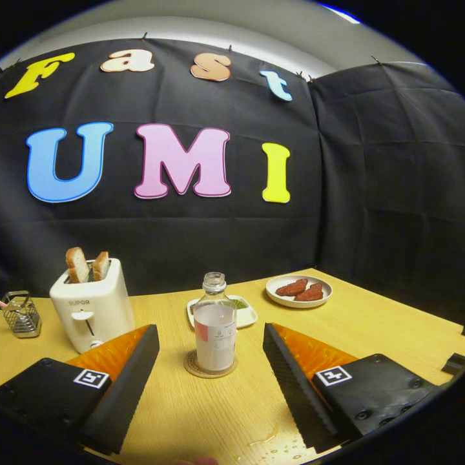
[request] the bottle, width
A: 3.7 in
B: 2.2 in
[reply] B: 2.2 in
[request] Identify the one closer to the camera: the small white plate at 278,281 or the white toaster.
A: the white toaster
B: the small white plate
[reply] A: the white toaster
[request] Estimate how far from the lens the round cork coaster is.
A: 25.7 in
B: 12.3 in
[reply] B: 12.3 in
